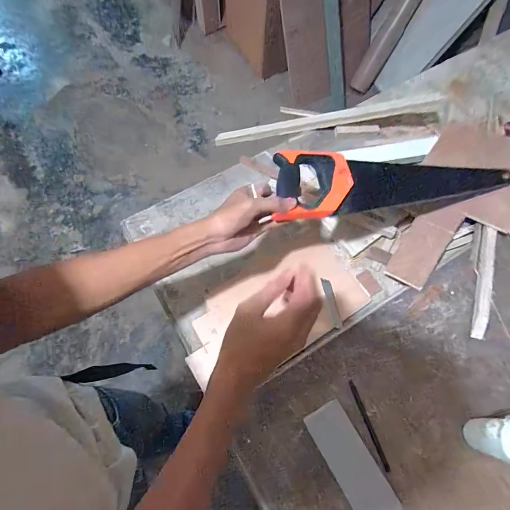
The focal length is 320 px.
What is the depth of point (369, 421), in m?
0.502
